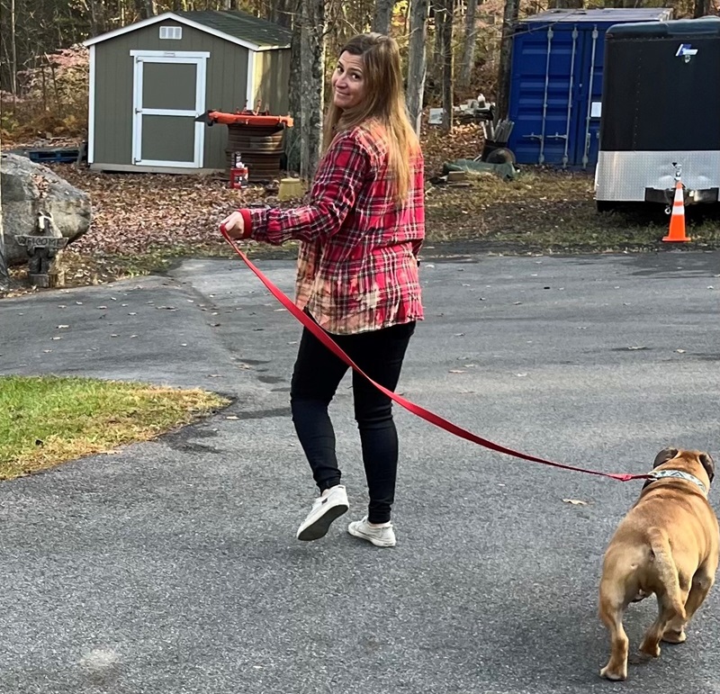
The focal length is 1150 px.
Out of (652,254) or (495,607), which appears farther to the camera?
(652,254)

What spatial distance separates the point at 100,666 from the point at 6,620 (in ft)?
1.61

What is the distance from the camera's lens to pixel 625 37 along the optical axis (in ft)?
49.1

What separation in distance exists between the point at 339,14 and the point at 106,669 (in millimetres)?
26856

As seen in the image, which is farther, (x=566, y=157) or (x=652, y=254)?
(x=566, y=157)

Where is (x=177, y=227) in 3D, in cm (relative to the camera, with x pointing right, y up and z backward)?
(-278, 183, -1750)

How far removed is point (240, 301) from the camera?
11.8 m

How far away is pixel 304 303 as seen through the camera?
13.4ft

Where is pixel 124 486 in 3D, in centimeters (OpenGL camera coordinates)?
(-106, -63, -515)

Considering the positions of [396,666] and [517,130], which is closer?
[396,666]

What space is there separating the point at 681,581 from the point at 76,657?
1796 mm

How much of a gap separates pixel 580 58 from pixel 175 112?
8.35 m

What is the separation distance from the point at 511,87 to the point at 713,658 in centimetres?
2051

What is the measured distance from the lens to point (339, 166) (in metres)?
3.83

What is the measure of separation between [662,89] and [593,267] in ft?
10.8

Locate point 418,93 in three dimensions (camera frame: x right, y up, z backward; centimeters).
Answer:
(105, 457, -2062)

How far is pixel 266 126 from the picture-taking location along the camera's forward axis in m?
22.0

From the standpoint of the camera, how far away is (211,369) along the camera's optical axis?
8258 millimetres

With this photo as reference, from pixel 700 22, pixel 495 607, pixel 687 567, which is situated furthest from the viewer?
pixel 700 22

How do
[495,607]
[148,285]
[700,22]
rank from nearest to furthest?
[495,607]
[148,285]
[700,22]

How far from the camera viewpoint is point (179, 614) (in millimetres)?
3775

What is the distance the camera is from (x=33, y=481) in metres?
5.20

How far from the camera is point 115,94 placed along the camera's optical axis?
2430cm
